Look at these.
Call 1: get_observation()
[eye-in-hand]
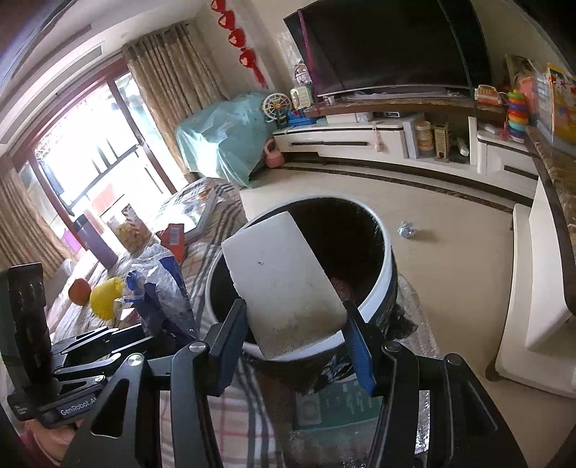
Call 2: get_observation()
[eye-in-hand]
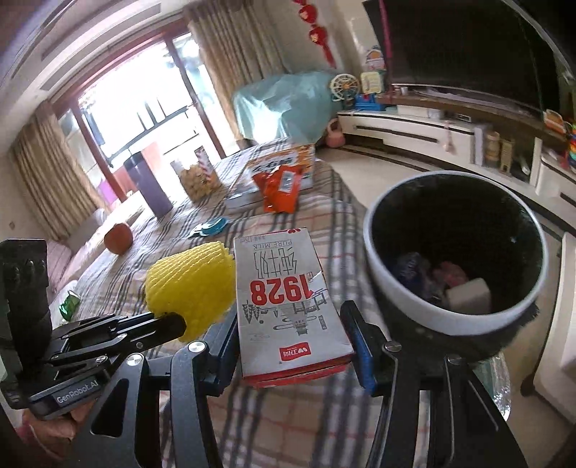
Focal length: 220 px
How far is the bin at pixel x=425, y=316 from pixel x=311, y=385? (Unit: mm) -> 95 mm
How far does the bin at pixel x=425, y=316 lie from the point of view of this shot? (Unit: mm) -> 134 mm
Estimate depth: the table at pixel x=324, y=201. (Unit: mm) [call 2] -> 287 mm
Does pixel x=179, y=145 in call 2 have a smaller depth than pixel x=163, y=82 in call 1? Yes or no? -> yes
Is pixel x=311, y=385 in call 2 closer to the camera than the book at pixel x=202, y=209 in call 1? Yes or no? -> yes
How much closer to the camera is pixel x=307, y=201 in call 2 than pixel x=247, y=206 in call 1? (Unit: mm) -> 1259 mm
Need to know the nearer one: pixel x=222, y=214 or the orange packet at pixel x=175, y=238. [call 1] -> the orange packet at pixel x=175, y=238
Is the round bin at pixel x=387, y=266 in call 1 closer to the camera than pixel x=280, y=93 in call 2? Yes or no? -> yes
